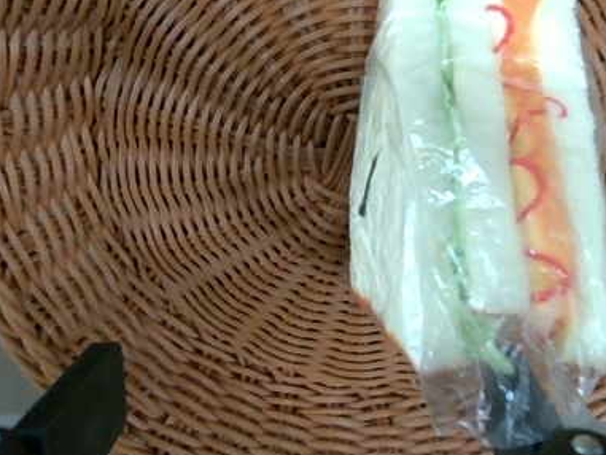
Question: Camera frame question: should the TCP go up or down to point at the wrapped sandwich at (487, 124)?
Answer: Up.

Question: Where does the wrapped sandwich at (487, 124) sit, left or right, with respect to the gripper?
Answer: Right.

